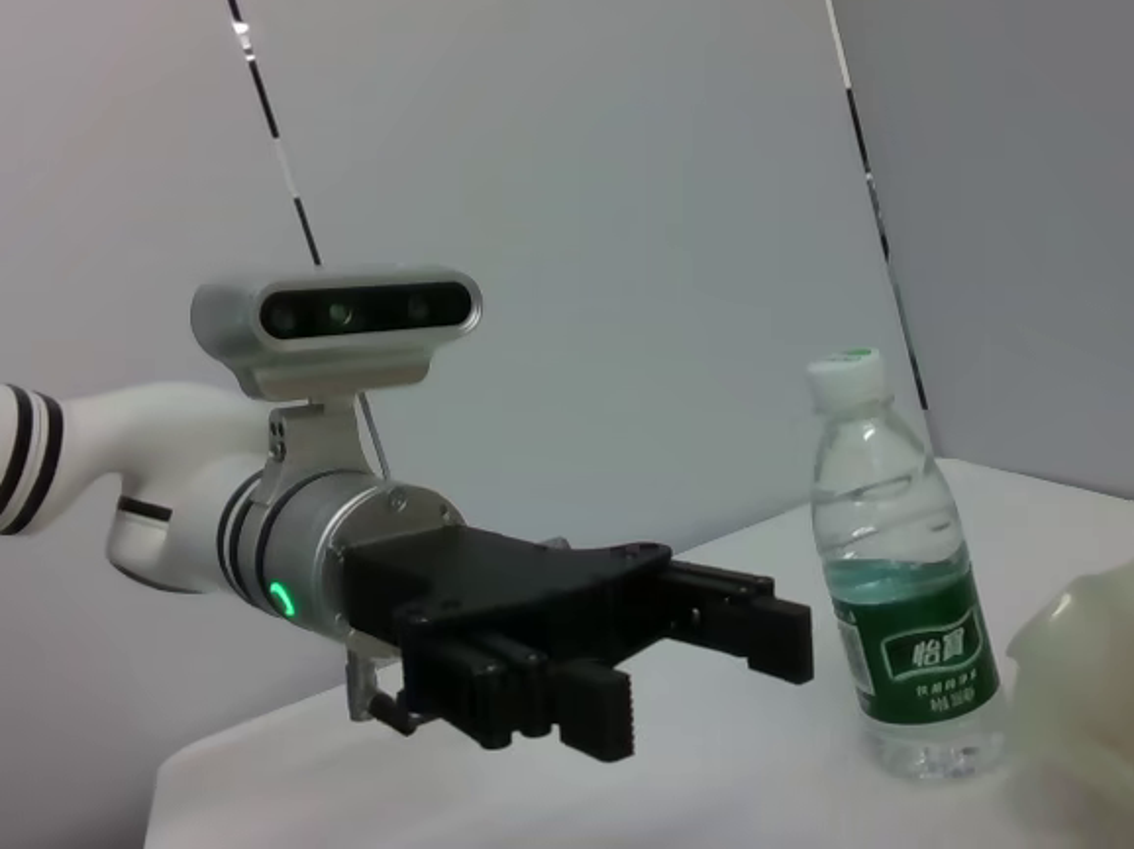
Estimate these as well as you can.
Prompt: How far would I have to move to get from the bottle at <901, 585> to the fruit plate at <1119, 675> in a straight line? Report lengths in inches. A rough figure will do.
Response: 4 in

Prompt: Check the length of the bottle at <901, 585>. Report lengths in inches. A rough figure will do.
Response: 7 in

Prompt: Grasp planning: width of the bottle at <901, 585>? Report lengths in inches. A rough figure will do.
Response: 2 in

